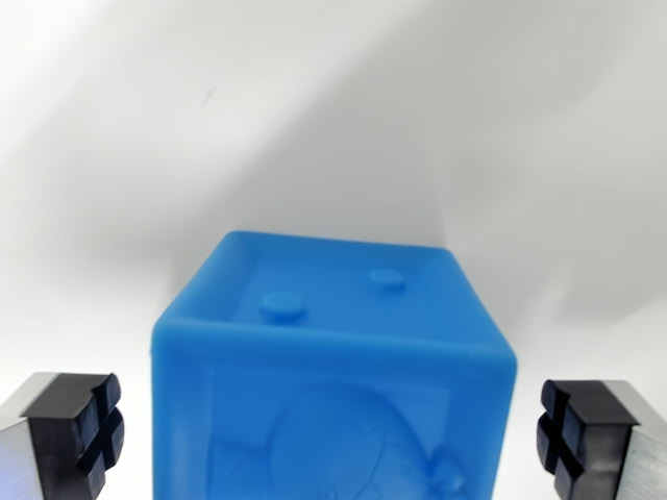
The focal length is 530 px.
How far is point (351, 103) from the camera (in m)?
0.115
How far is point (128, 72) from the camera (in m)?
0.113
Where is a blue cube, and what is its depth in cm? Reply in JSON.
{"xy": [327, 369], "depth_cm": 7.6}
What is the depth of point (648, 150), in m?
0.118
